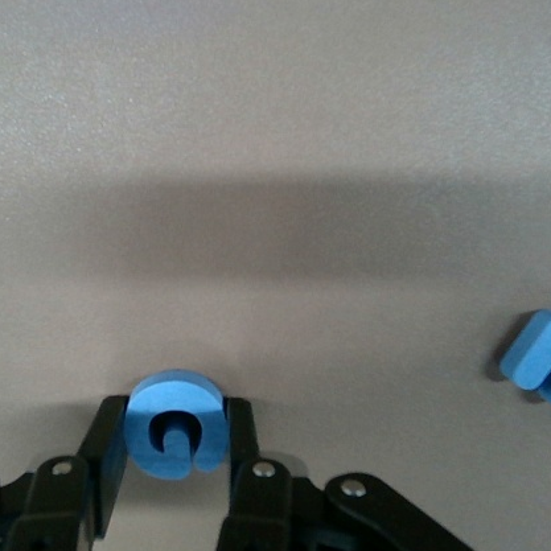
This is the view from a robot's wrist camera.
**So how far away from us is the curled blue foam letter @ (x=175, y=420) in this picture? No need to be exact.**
The camera is 16 cm from the curled blue foam letter @ (x=175, y=420).

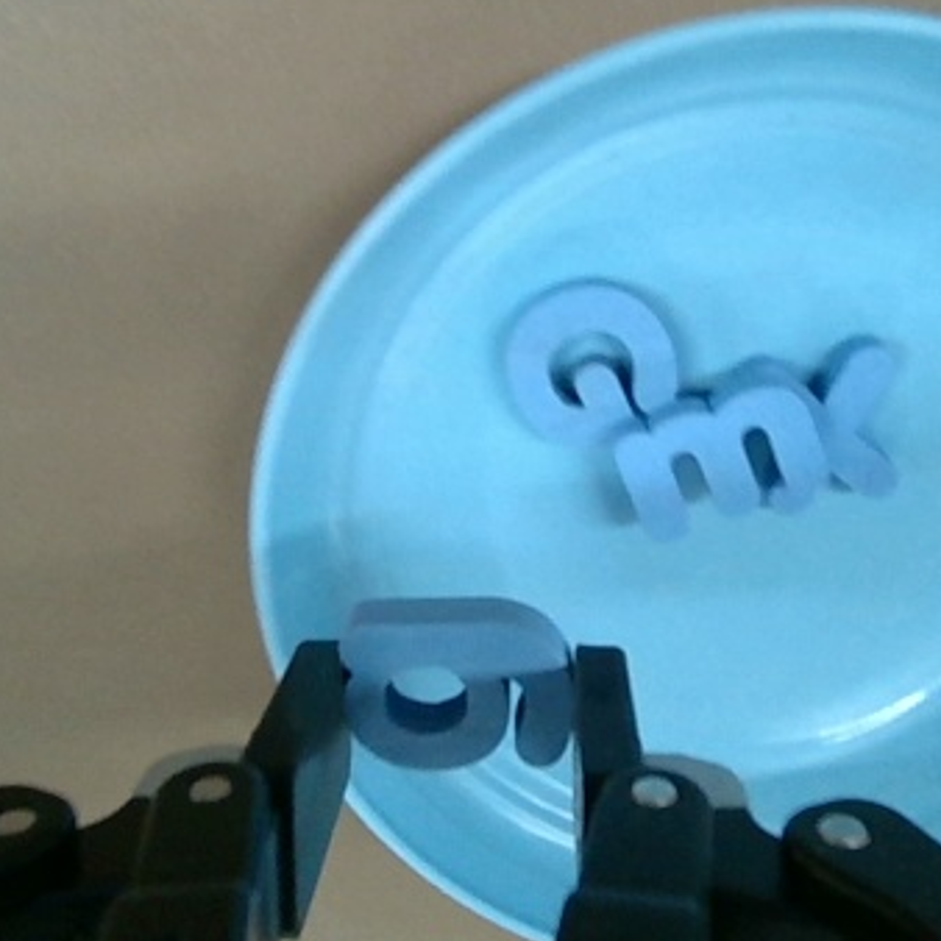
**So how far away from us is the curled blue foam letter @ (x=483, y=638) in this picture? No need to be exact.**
The camera is 15 cm from the curled blue foam letter @ (x=483, y=638).

